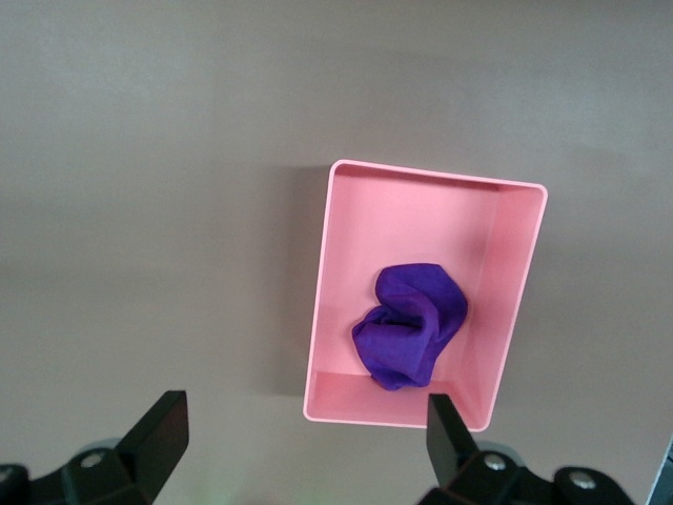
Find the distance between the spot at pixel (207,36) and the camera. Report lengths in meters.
Depth: 0.478 m.
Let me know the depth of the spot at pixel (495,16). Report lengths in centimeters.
It's 48.8 cm away.
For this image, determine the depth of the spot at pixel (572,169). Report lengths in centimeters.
About 54.3 cm.
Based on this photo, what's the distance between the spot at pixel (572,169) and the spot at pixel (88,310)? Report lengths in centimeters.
Best guess: 68.9 cm.
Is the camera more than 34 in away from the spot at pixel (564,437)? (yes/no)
no
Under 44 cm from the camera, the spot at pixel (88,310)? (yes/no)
no
